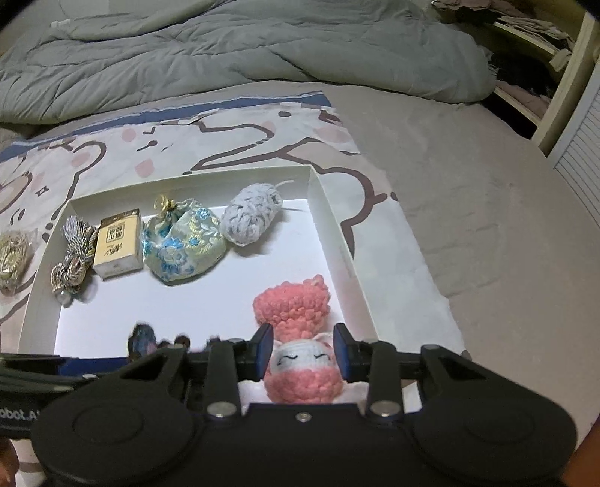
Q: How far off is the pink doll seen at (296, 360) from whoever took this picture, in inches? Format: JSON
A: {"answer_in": 7.0}
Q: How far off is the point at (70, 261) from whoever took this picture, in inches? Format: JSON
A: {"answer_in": 8.6}
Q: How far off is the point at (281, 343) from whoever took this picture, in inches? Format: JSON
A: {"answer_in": 8.3}
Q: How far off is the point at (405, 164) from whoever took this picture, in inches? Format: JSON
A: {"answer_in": 17.5}
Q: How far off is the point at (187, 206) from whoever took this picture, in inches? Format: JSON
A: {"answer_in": 10.8}
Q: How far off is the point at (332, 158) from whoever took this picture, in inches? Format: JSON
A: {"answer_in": 15.0}
